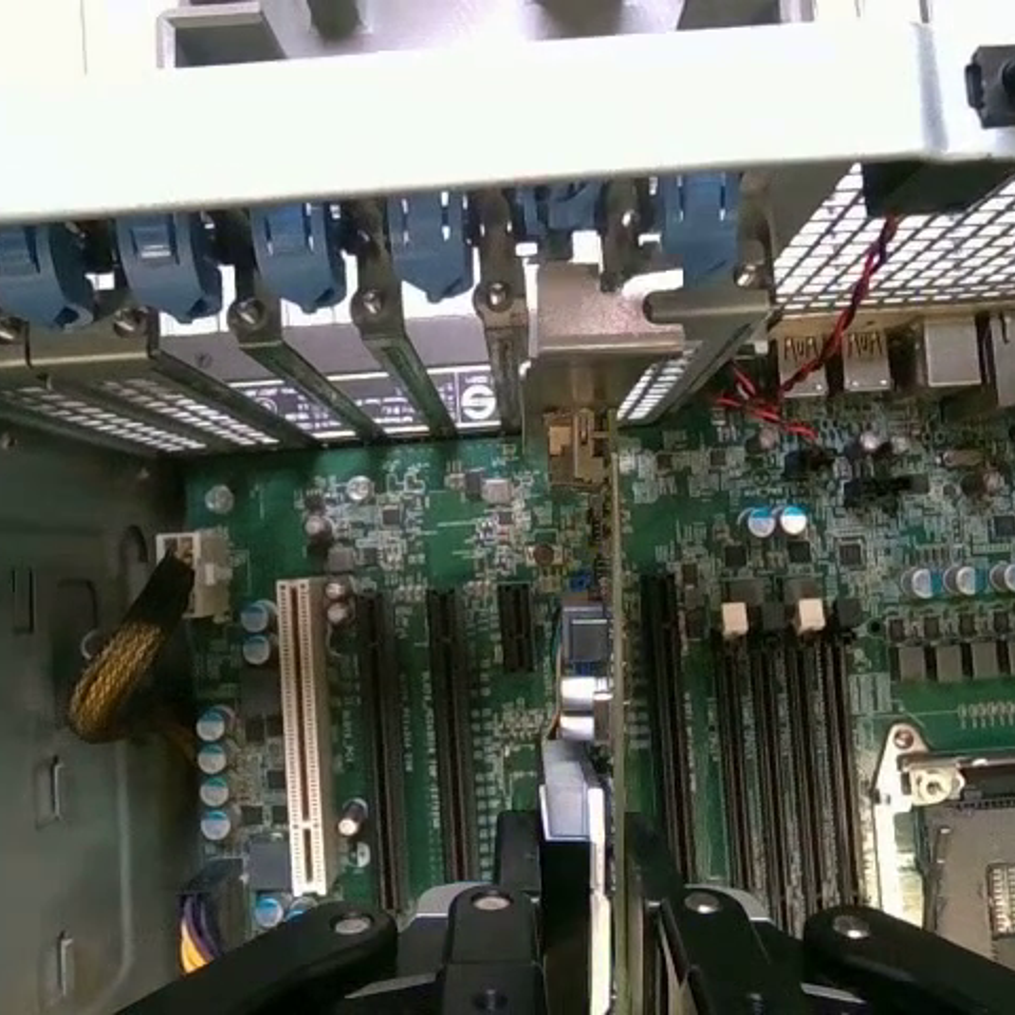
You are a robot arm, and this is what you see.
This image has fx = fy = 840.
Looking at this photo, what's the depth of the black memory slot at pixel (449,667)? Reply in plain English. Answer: 24 cm, roughly.
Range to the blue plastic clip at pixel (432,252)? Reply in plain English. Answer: The camera is 12 cm from the blue plastic clip at pixel (432,252).
